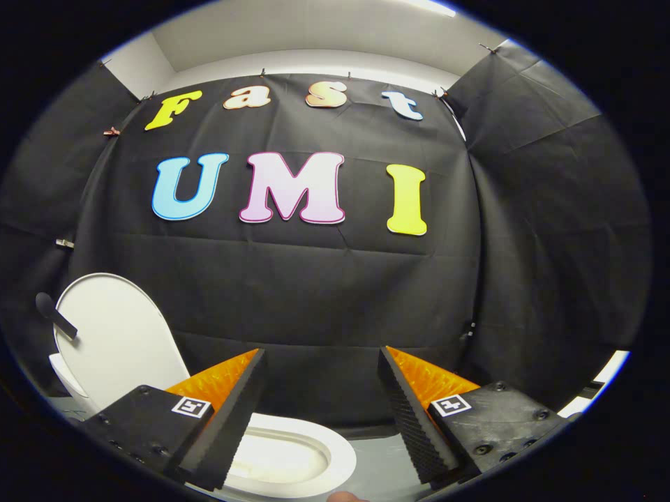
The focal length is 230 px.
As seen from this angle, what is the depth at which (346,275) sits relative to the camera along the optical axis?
2.456 feet

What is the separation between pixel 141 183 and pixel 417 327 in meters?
1.387

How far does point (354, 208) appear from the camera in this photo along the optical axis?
79.0 cm

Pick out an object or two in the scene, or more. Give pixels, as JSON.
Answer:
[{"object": "open bowl", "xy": [278, 460]}, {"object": "lid", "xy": [114, 341]}, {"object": "seat", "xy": [319, 445]}]

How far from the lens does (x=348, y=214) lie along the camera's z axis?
78.4 cm

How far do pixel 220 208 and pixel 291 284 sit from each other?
1.354 feet

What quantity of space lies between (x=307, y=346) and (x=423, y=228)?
0.637m

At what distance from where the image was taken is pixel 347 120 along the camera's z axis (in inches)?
34.49

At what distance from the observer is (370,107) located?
913 mm

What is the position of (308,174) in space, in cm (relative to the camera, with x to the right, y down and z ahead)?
(-9.4, -32.3, 79.5)

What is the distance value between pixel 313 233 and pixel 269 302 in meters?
0.300

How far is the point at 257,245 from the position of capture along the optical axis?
0.740 meters

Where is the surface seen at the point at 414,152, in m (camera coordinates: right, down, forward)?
(0.349, -0.499, 0.877)

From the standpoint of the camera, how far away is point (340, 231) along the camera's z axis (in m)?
0.769

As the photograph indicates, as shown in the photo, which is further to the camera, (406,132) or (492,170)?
(406,132)

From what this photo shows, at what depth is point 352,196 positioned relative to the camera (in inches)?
31.41

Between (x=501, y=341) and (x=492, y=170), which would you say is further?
(x=492, y=170)

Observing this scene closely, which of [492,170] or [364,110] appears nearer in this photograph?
[492,170]
